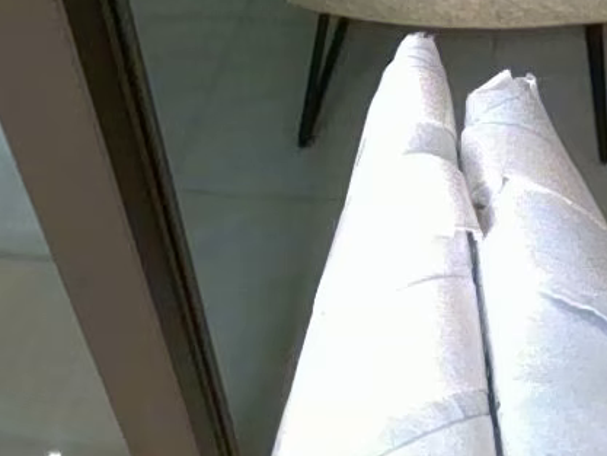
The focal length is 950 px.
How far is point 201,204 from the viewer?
5.627ft

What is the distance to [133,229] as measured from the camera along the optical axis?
743mm

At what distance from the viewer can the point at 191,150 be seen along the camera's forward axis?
182.3cm

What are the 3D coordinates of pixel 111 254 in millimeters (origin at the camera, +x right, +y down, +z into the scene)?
(-153, 20, 764)

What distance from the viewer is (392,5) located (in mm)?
1517

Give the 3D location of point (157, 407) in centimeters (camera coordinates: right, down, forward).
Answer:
(-13.9, 17.1, 92.3)

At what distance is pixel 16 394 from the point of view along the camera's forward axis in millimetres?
1006

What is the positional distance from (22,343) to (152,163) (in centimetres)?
28.3

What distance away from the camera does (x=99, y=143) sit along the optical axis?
0.68 metres

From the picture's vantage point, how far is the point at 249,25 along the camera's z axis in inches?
82.39

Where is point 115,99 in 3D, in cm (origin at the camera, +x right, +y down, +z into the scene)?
(-13.5, -9.3, 68.6)

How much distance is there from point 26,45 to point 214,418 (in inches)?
19.62

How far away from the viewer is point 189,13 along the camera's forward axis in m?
2.14

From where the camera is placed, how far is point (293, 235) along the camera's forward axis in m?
1.65
